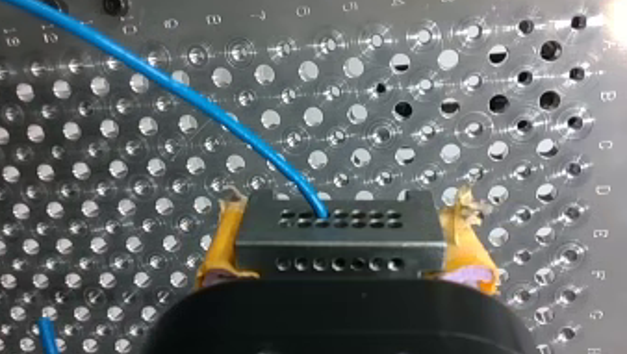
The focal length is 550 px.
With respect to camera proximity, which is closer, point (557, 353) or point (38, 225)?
point (557, 353)

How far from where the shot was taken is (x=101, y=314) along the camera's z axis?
0.310 metres

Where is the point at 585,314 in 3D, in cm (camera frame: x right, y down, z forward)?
(12.7, 6.4, 25.5)

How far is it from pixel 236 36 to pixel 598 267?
0.635ft

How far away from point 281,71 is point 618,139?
148 millimetres

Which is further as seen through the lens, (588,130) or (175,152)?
(175,152)

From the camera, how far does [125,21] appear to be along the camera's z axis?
0.848 ft

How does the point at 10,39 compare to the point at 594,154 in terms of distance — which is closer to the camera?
the point at 594,154

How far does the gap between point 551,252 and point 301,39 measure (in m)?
0.149

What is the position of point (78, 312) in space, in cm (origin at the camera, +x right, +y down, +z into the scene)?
(-12.9, 7.5, 31.3)

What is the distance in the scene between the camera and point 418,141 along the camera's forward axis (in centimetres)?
24.8

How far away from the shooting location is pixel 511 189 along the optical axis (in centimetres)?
24.5

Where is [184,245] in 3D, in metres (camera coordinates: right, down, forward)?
(-0.066, 0.035, 0.287)

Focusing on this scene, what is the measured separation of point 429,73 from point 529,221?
0.081 m

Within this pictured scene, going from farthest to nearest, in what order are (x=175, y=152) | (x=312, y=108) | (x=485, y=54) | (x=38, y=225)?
(x=38, y=225) → (x=175, y=152) → (x=312, y=108) → (x=485, y=54)

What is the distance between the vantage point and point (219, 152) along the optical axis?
26.8 centimetres

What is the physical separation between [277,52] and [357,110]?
0.143 feet

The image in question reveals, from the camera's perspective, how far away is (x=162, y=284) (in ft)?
0.973

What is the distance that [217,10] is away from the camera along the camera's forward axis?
0.816ft

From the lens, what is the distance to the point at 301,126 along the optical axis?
0.256 meters

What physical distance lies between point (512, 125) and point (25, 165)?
0.785 ft

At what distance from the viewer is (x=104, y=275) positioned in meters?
0.302

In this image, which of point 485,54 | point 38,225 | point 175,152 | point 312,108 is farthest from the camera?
point 38,225
